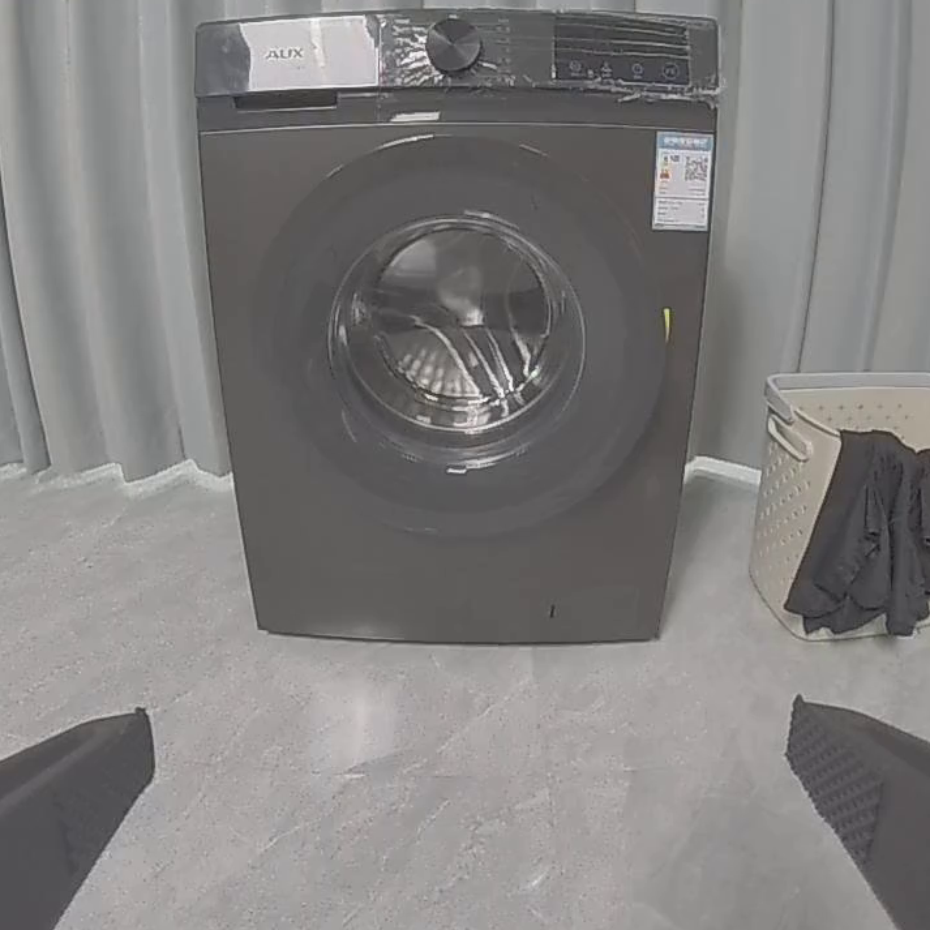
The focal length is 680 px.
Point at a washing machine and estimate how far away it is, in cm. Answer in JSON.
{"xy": [451, 209], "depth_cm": 73.8}
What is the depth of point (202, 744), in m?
0.765
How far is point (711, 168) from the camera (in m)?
0.719
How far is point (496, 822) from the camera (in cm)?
67.0
